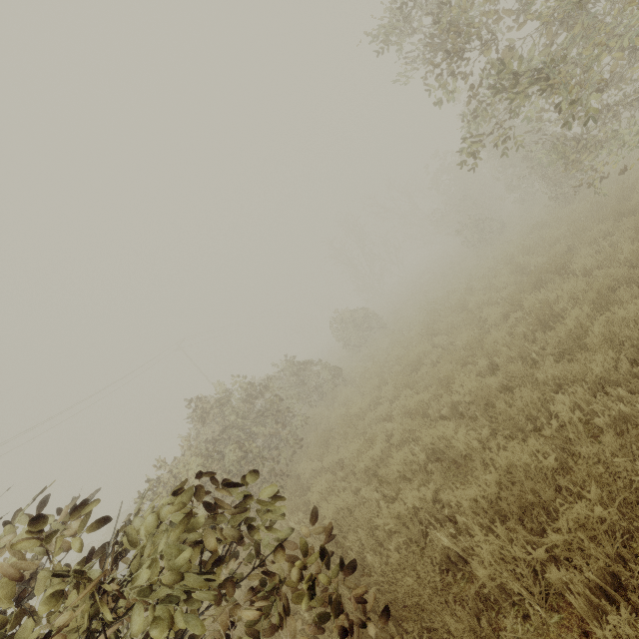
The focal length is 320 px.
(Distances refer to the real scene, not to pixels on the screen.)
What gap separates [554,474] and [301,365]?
11690 millimetres

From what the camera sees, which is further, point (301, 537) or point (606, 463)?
point (606, 463)

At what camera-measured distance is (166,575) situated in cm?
191

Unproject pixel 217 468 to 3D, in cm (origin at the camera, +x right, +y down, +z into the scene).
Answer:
(-245, 358, 766)

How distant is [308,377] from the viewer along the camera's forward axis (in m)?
14.3

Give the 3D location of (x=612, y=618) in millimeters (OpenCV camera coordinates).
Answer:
(1913, 1952, 2086)

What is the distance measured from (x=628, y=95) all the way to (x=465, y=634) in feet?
33.1

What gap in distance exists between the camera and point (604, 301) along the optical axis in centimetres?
500

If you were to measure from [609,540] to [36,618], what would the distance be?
13.2 feet

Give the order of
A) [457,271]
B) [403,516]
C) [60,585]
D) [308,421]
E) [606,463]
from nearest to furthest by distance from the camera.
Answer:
1. [60,585]
2. [606,463]
3. [403,516]
4. [308,421]
5. [457,271]

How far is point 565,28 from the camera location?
5.13 metres

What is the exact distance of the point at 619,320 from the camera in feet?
14.0

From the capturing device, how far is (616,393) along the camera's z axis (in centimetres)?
359

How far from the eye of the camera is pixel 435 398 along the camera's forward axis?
672 cm

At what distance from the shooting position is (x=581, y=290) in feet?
17.1

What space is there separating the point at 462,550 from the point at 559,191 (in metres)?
13.6

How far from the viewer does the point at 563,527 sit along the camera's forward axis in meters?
2.43

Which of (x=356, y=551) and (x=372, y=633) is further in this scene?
(x=356, y=551)

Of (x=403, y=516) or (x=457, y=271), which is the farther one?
(x=457, y=271)

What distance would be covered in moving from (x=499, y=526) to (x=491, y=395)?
93.1 inches

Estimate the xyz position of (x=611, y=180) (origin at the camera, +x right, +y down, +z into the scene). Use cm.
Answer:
(960, -458, 1051)

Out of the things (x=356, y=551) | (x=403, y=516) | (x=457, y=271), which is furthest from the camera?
(x=457, y=271)
